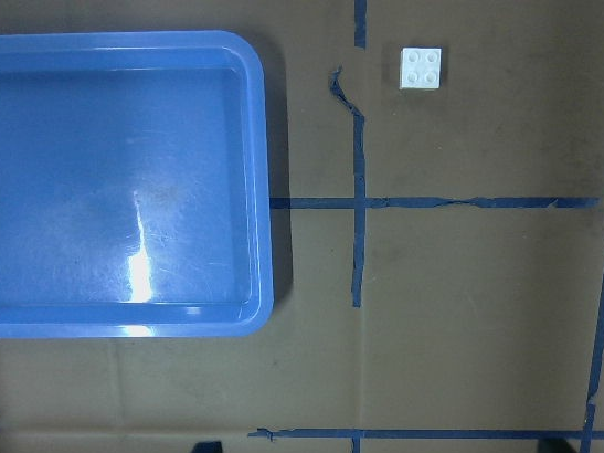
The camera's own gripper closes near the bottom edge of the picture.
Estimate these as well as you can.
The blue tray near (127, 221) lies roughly 15.7 in from the fingertips.
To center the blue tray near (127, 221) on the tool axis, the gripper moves 8.3 in to the left and 2.5 in up.
